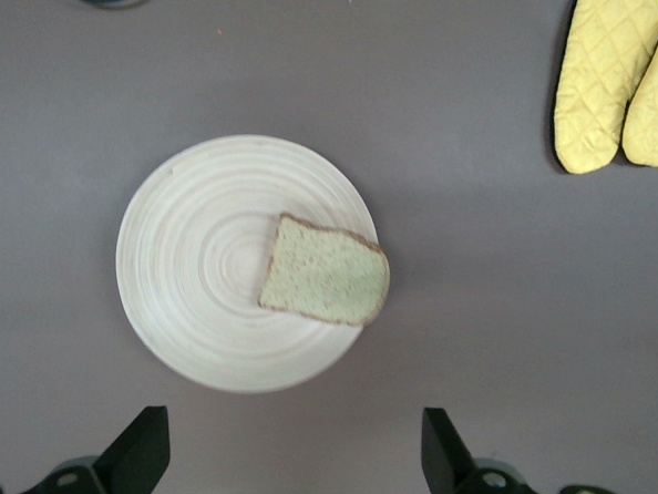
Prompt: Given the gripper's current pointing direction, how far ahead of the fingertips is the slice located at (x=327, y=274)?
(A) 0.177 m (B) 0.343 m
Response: (B)

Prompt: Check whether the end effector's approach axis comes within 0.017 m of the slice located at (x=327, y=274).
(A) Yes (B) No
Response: (B)

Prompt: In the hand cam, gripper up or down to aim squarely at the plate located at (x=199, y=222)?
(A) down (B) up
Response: (B)

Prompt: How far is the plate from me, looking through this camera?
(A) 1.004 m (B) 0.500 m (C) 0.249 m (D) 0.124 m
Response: (B)

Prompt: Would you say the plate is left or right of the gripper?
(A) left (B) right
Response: (A)

